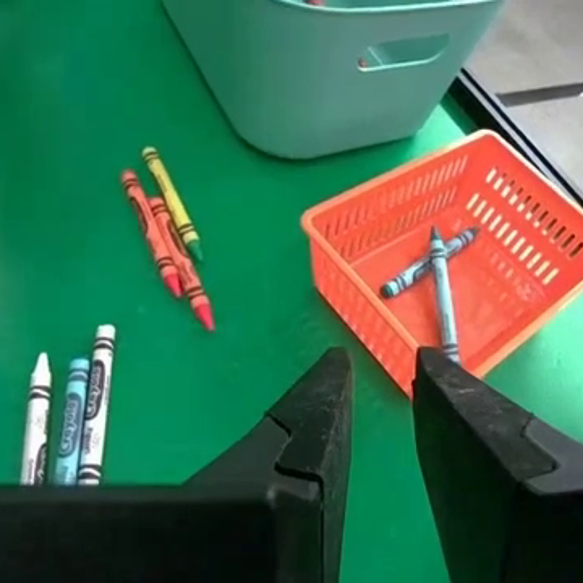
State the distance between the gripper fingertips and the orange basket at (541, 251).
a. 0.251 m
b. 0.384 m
a. 0.251 m

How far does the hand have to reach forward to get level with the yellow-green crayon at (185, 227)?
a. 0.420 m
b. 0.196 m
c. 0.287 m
b. 0.196 m

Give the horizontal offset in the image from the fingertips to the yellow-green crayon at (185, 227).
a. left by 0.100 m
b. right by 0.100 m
a. left by 0.100 m

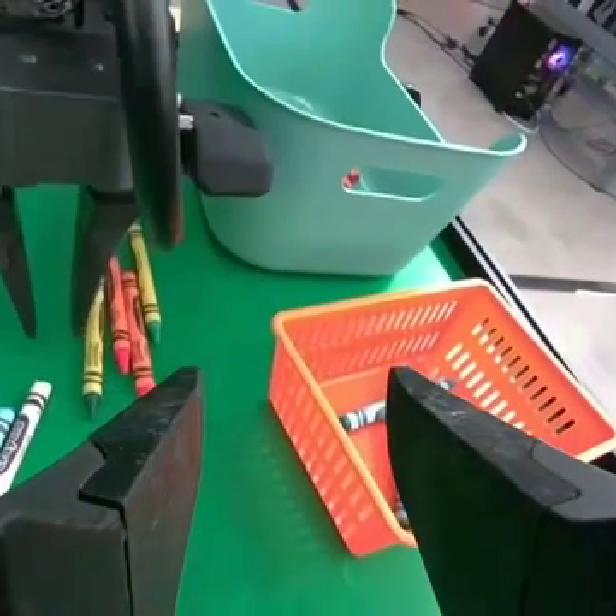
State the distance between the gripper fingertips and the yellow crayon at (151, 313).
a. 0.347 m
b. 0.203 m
b. 0.203 m

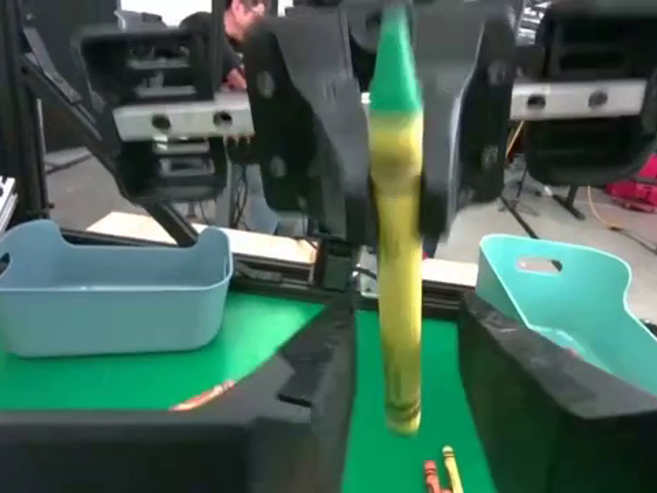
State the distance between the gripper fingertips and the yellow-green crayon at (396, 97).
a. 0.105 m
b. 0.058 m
b. 0.058 m

